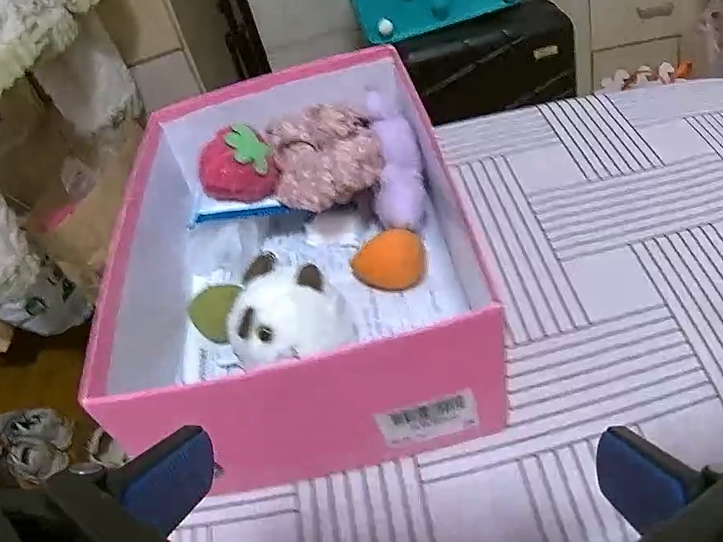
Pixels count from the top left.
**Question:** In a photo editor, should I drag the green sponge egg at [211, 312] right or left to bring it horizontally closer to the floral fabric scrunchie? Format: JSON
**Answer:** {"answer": "right"}

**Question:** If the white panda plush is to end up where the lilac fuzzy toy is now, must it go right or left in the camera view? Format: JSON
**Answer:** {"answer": "right"}

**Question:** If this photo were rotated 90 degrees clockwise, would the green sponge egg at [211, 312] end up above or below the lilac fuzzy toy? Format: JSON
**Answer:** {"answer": "above"}

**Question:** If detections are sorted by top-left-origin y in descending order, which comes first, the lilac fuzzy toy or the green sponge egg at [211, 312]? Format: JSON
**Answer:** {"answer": "the green sponge egg"}

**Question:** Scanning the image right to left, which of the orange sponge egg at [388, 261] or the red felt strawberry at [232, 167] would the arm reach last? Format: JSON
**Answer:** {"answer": "the red felt strawberry"}

